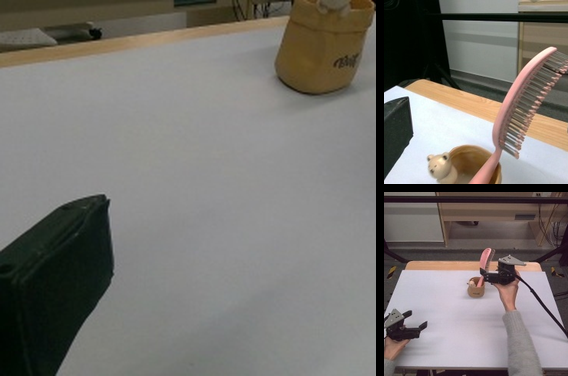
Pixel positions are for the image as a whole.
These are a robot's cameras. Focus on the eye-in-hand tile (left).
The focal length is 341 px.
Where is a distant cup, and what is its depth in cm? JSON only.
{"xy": [322, 47], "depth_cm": 30.3}
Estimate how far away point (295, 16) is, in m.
0.306
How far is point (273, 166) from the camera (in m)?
0.246
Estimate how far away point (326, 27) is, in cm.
29.2
